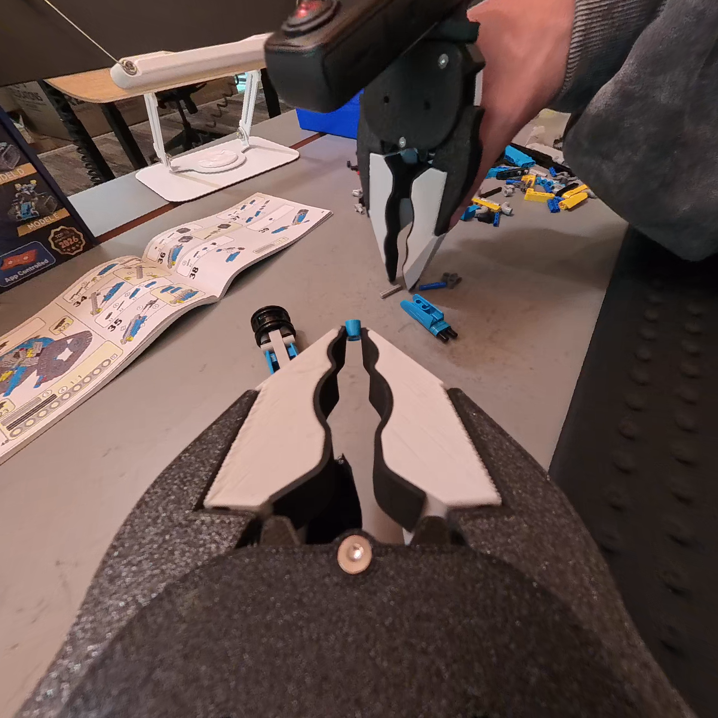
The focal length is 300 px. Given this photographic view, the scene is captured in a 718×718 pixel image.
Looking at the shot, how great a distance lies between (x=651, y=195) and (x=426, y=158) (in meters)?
0.156

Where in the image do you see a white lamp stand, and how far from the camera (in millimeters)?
[218, 164], 468 millimeters

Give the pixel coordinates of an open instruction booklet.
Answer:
(167,273)

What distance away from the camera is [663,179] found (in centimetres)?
19.5

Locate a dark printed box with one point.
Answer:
[33, 218]

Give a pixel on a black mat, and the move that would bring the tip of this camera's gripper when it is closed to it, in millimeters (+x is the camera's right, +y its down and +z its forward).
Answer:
(654,428), offset (164, 53, 14)

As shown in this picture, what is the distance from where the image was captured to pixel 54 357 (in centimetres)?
24.3

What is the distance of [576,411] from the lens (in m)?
0.187

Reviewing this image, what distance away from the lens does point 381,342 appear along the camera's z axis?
11.9cm

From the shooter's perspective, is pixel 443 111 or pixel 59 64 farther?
pixel 59 64

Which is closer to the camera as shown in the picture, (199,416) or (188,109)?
(199,416)

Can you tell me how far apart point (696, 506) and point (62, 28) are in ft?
1.919

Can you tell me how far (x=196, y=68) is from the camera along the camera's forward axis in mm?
333

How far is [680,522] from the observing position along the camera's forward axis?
0.139 metres

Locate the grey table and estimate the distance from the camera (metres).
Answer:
(156, 428), 0.204 metres

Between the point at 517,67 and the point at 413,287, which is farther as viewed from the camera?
the point at 413,287

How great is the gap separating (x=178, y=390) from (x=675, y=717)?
0.255 metres

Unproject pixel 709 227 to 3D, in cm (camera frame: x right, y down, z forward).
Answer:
(23.5, -8.8, 20.2)

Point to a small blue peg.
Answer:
(352, 327)

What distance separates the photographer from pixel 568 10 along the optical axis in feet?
0.558

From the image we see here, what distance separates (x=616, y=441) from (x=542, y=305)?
0.432 feet

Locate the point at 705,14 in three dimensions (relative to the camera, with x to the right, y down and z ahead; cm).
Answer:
(16.9, -16.8, 14.7)

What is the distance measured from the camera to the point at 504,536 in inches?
2.28
